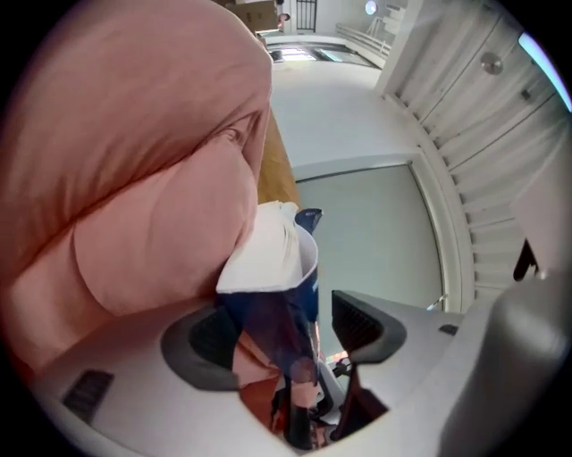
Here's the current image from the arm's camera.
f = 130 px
How far is the spot at (300, 150) away from the spot at (365, 228) in meters? Reply in plain English.
A straight line from the spot at (300, 150) to the spot at (365, 228) would be 0.917 meters long.
How far is the spot at (391, 294) away from the spot at (381, 127) in meters? Reply in plain English.
A straight line from the spot at (391, 294) to the spot at (381, 127) would be 1.873 meters long.
How far is the spot at (278, 152) away from the spot at (370, 277) in meters? Reply in plain English.
A straight line from the spot at (278, 152) to the spot at (370, 277) would be 1.336 meters long.
Which has more distance from the camera: the spot at (278, 152) or the spot at (298, 186)? Reply in plain English.
As for the spot at (298, 186) and the spot at (278, 152), the farther away is the spot at (298, 186).
From the camera's point of view, is the spot at (381, 127) more than 0.6 meters away?
Yes
From where this photo was taken, how far away is the spot at (370, 277) in meters? Reply in plain English.
Along the camera's viewing axis, the spot at (370, 277) is 1.083 meters out.
What's the z-distance of the spot at (365, 228) from the camera in meters? Reply in plain English.
The spot at (365, 228) sits 1.165 meters from the camera.
